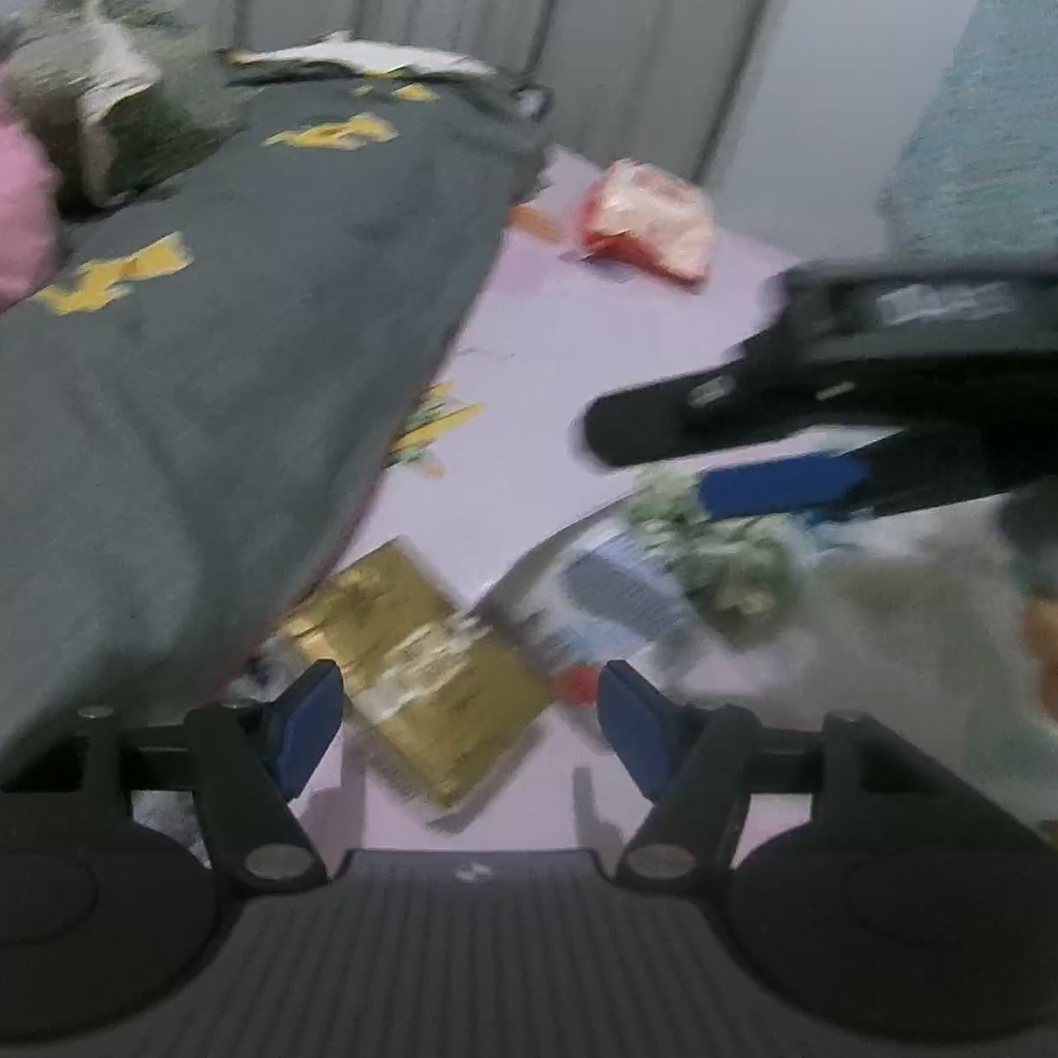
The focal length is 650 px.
[request] distance the gold packet at 438,691 and the grey blanket at 96,507
A. 0.217 meters
B. 0.114 meters
[reply] B
[request] What's the depth to the gold packet at 438,691?
A. 0.102 meters
B. 0.182 meters
[reply] B
